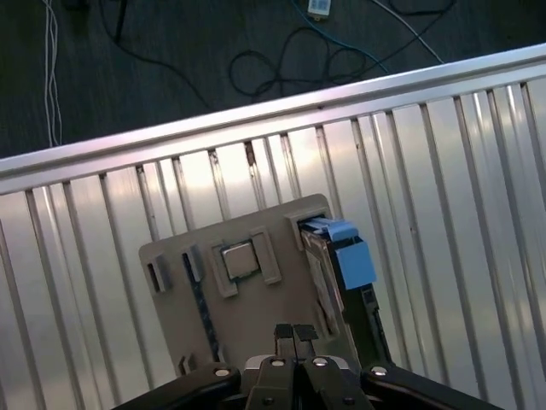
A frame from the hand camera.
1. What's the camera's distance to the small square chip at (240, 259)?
about 13.8 in
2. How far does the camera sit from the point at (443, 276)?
about 14.8 in
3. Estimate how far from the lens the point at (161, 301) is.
about 14.1 in
